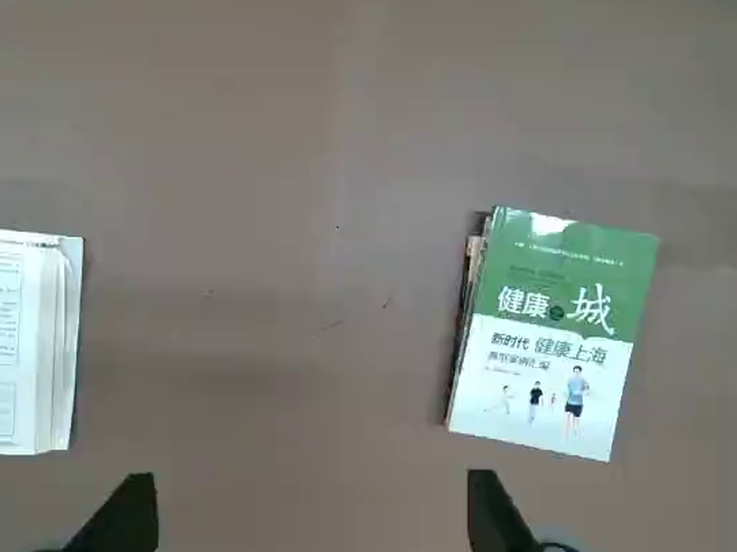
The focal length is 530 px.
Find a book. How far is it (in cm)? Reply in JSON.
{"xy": [554, 292], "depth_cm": 54.1}
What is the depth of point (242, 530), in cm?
60.1
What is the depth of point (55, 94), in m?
0.564
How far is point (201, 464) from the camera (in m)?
0.595
